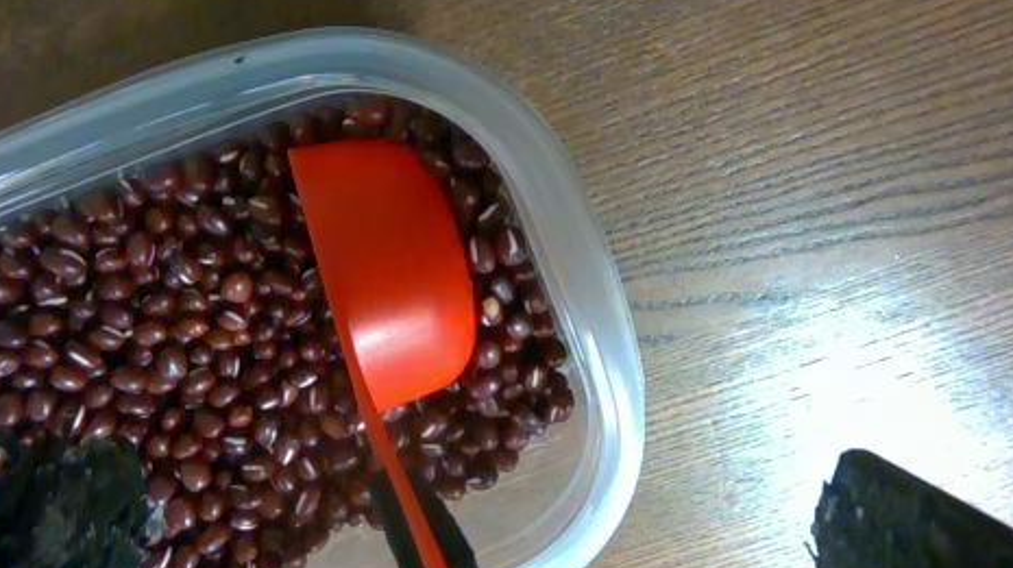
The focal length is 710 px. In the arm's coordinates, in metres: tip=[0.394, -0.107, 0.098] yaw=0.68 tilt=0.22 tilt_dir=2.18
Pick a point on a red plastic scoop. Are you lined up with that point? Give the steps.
Red plastic scoop: pixel (395, 275)
Spot straight below the gripper: (489, 323)
Error right in the image ≈ -0.019 m
Error up in the image ≈ 0.014 m
Image right, in the arm's axes = (cos(yaw), sin(yaw)) = (cos(0.68), sin(0.68)) = (0.778, 0.629)
Image up, in the arm's axes = (-sin(yaw), cos(yaw)) = (-0.629, 0.778)
Move = error right × image right + error up × image up = -0.019 × (0.778, 0.629) + 0.014 × (-0.629, 0.778) = (-0.024, -0.001) m
New position = tip + move = (0.394, -0.107) + (-0.024, -0.001) = (0.370, -0.108) m
Distance to move = √((-0.024)² + (-0.001)²) = 0.024 m
Lined up (within 0.02 m)? 0.024 ≥ 0.02, so no
